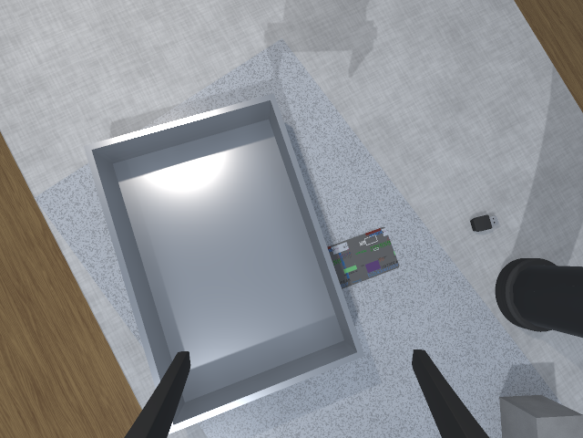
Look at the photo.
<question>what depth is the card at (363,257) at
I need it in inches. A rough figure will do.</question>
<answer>17</answer>
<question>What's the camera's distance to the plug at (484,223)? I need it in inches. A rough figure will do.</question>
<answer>17</answer>
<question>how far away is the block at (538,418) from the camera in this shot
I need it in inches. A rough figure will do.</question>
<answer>14</answer>
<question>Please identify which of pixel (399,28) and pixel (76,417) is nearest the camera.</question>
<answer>pixel (399,28)</answer>
